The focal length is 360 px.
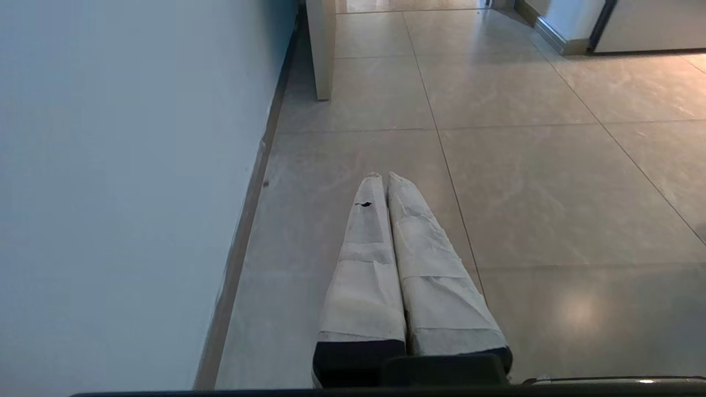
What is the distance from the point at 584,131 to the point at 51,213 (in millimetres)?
1482

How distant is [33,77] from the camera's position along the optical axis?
348 millimetres

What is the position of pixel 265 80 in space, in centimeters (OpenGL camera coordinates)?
(-30.3, 43.4, -122.9)

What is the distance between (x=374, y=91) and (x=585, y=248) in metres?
0.974

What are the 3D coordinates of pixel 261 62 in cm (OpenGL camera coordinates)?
(-30.5, 48.0, -118.5)

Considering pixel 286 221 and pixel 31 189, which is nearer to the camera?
pixel 31 189

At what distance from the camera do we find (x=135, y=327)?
1.634ft

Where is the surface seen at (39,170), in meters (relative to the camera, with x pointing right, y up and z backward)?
(-0.312, 0.035, -0.352)

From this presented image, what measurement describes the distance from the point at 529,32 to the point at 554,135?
3.073ft

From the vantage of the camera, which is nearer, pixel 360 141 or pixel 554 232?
pixel 554 232

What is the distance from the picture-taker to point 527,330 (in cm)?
77.7

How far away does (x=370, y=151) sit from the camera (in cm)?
122.0

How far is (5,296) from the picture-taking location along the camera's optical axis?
0.318 meters

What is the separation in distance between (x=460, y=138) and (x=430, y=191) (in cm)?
30.3

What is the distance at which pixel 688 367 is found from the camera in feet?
2.350

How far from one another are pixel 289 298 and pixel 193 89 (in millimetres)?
502

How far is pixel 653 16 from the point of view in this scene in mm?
1538

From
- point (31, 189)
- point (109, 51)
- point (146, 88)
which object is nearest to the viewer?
point (31, 189)

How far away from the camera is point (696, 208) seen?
1.004 m

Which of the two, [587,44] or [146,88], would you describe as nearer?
[146,88]

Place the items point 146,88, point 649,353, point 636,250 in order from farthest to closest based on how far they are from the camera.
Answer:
point 636,250 → point 649,353 → point 146,88

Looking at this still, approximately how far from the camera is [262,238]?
97.5 cm

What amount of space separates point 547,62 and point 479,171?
0.907 metres
